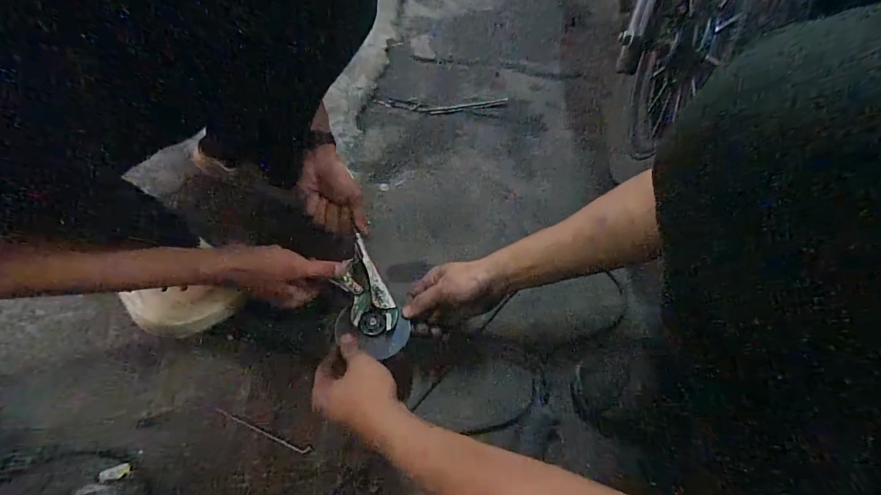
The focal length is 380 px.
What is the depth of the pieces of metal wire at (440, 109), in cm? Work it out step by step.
Opposite edges: (373, 102), (508, 102)
Real size ≈ 29.9 cm
Size in the image = 508 - 373 = 135 px
Distance = focal length * real size / size in the image = 380 * 29.9 / 135 = 84.2 cm
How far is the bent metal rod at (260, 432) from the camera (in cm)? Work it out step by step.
Opposite edges: (216, 410), (313, 449)
Real size ≈ 12.6 cm
Size in the image = sqrt((313 - 216)^2 + (449 - 410)^2) = 105 px
Distance = focal length * real size / size in the image = 380 * 12.6 / 105 = 45.6 cm
